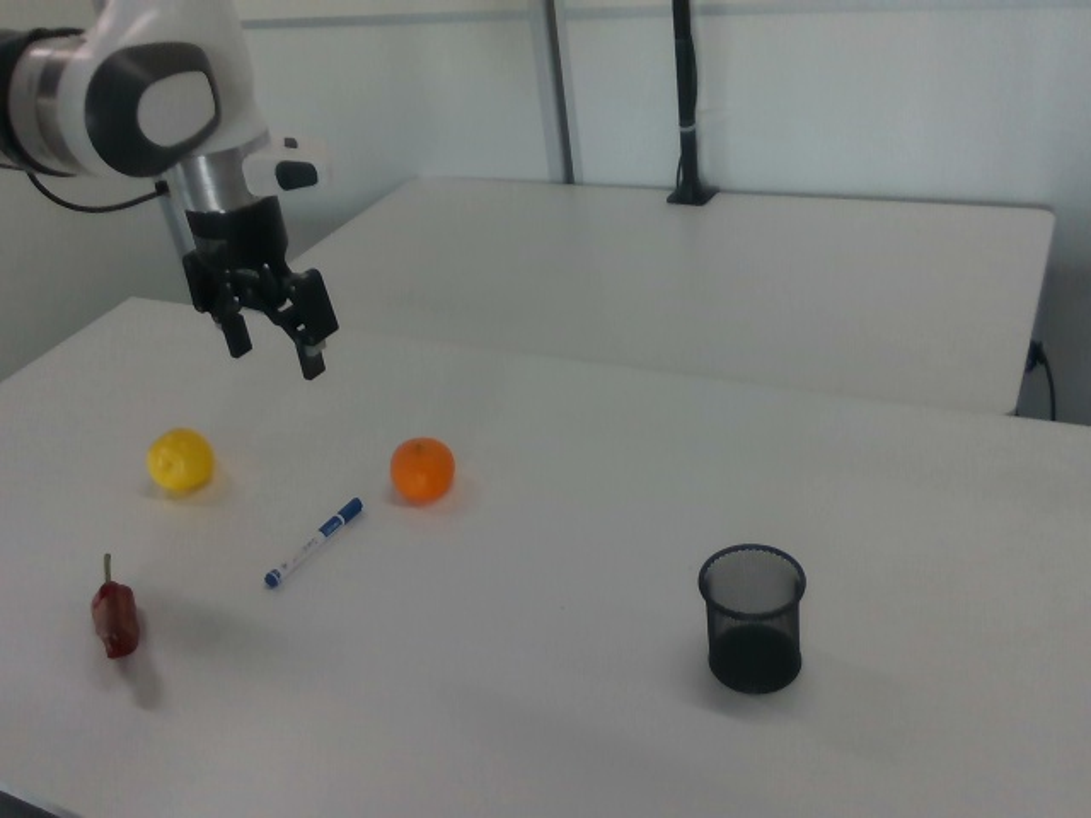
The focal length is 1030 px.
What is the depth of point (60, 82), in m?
0.688
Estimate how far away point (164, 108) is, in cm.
71.1
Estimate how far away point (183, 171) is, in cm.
80.2
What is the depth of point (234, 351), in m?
0.961
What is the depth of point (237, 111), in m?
0.795
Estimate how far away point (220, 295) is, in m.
0.912
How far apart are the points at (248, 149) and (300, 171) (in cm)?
4.4
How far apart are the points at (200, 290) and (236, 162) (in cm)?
17.0
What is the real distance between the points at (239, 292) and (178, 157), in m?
0.177
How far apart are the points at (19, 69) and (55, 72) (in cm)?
3.4
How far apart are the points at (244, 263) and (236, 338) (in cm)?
12.5
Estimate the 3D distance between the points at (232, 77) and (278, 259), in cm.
15.5
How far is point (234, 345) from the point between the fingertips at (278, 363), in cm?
4.7
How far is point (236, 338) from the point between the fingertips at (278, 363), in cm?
4.8
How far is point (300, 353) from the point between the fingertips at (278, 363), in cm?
5.6
